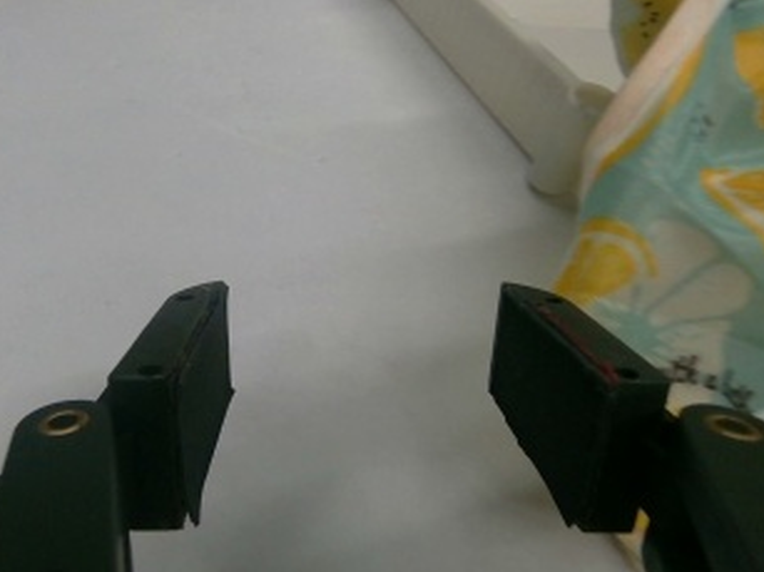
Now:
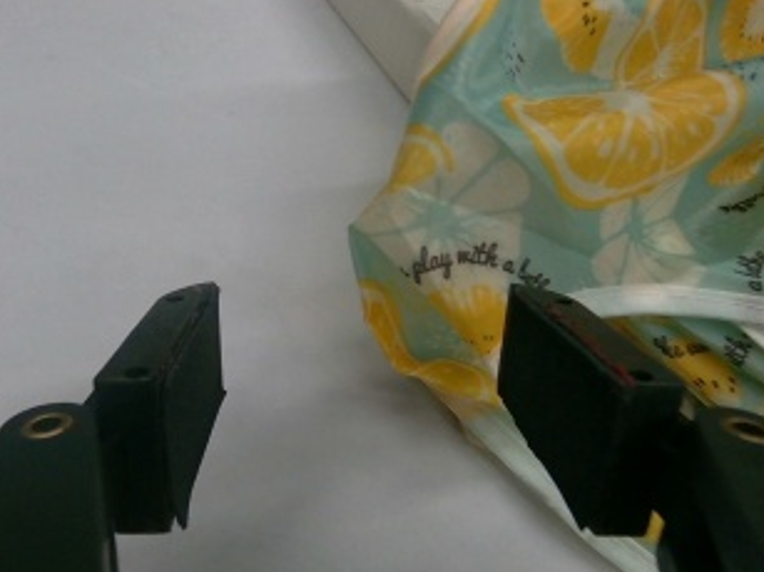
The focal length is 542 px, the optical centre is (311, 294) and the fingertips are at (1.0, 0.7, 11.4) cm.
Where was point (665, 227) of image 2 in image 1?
out of view
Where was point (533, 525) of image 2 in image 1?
out of view
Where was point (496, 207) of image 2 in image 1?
[700, 315]
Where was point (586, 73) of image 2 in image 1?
out of view
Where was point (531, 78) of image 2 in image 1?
[719, 143]
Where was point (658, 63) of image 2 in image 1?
out of view
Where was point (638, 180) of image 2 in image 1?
out of view
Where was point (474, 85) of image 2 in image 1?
[675, 169]
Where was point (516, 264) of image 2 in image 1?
[719, 378]
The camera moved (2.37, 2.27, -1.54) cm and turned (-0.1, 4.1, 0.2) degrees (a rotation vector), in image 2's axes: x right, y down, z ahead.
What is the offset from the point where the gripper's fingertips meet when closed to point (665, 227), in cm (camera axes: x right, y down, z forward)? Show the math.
In image 1: out of view, so can't triangulate
Estimated depth: about 13.4 cm
Right of the camera = (x - centre x) * depth / focal length = (665 - 311) * 13.4 / 542 = 8.8 cm
Down from the camera = (y - centre y) * depth / focal length = (227 - 294) * 13.4 / 542 = -1.7 cm
From the fingertips = (right, down, depth) - fingertips = (8.8, -1.7, 13.4) - (1.0, 0.7, 11.4) = (7.8, -2.4, 2.0) cm
Between the fingers? no
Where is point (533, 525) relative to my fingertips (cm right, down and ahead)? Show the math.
In image 1: out of view, so can't triangulate
Estimated depth: about 13.5 cm
Right of the camera = (x - centre x) * depth / focal length = (533 - 311) * 13.5 / 542 = 5.5 cm
Down from the camera = (y - centre y) * depth / focal length = (525 - 294) * 13.5 / 542 = 5.8 cm
From the fingertips = (right, down, depth) - fingertips = (5.5, 5.8, 13.5) - (1.0, 0.7, 11.4) = (4.5, 5.1, 2.1) cm
Between the fingers? no
